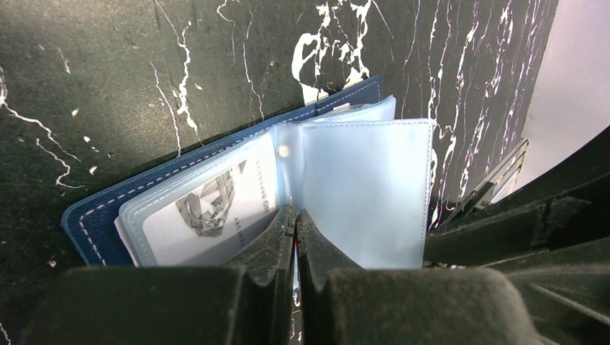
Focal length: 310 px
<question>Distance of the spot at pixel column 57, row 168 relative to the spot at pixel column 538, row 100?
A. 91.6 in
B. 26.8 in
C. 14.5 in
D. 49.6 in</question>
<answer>B</answer>
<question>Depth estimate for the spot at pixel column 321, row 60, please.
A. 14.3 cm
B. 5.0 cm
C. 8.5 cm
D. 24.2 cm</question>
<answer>A</answer>
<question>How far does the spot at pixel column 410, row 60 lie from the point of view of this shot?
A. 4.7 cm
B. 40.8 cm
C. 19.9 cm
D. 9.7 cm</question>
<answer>C</answer>
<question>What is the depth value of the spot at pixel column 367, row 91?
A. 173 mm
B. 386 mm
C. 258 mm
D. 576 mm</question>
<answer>A</answer>
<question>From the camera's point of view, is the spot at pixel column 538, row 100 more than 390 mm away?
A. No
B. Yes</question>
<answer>B</answer>
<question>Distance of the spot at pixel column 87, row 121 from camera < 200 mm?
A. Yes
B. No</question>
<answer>A</answer>
